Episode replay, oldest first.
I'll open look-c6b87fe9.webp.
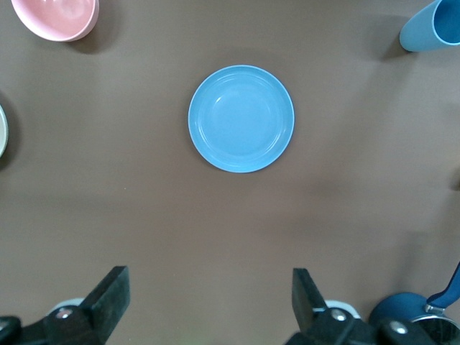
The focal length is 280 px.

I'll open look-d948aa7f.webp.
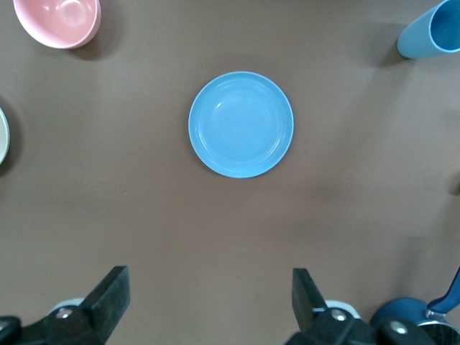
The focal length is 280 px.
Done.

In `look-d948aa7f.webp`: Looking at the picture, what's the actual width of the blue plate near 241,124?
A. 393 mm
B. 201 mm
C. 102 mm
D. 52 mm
B.

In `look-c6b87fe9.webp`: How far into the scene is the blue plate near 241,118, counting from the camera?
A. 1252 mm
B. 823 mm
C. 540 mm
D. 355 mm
C.

